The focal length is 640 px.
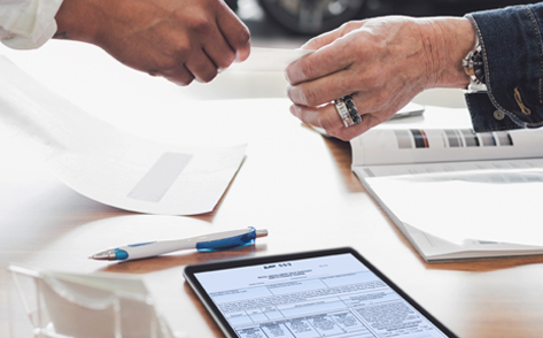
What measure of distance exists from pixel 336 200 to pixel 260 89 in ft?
3.38

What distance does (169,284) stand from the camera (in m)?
0.63

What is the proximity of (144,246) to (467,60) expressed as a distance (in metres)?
0.56

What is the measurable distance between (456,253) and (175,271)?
30 cm

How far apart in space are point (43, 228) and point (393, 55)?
0.53m

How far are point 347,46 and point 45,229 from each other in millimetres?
465

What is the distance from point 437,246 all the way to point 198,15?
41 centimetres

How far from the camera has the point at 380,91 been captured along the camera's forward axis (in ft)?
3.06

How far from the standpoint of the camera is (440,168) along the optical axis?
999 millimetres

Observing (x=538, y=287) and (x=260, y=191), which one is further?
(x=260, y=191)

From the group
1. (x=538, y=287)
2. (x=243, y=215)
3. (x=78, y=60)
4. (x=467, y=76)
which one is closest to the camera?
(x=538, y=287)

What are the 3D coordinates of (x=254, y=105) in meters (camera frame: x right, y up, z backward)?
(-0.04, 0.14, -1.41)

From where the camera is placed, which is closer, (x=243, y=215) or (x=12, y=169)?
(x=243, y=215)

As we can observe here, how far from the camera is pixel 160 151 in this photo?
40.9 inches

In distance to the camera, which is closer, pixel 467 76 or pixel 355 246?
pixel 355 246

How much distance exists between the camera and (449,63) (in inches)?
37.9

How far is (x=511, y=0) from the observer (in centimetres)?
357

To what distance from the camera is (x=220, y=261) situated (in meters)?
0.66

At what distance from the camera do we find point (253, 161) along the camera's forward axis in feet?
3.41

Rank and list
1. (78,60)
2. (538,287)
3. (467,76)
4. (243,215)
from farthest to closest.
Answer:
(78,60) → (467,76) → (243,215) → (538,287)

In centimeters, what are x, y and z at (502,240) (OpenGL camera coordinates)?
(26, -8, -73)

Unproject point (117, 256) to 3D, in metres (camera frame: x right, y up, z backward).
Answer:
(-0.16, -0.09, -0.67)

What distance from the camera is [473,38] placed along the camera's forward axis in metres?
0.97
